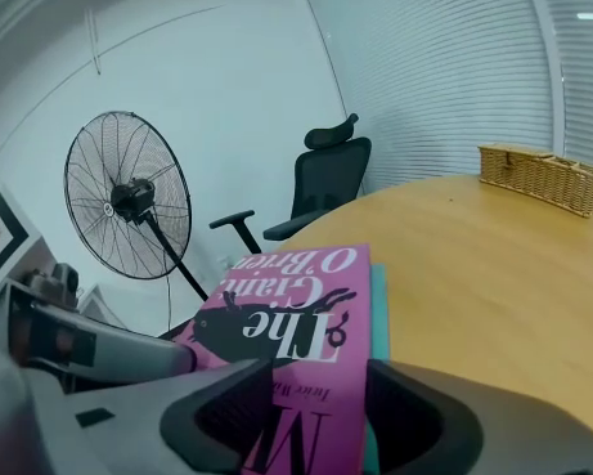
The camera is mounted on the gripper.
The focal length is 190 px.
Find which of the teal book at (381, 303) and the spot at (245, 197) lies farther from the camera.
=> the spot at (245, 197)
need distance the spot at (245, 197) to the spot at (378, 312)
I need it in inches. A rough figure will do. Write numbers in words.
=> fifty inches
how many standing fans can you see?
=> there's just one fan.
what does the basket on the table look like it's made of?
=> woven wicker or rattan
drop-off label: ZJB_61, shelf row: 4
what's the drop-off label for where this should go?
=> the drop-off label is ZJB_61.
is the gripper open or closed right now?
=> open, with its fingers apart
